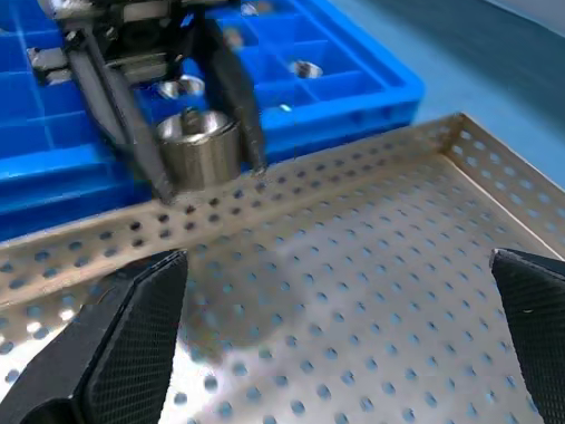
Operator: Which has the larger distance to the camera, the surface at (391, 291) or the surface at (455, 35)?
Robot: surface at (455, 35)
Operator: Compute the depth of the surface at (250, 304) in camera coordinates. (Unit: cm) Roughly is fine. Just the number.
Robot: 23
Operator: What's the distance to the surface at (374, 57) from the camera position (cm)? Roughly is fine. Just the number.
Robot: 33
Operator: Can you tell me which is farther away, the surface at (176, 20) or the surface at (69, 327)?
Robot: surface at (176, 20)
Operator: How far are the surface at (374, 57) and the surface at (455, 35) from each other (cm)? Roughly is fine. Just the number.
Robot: 25
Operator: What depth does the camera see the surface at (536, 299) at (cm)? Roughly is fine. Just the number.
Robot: 8
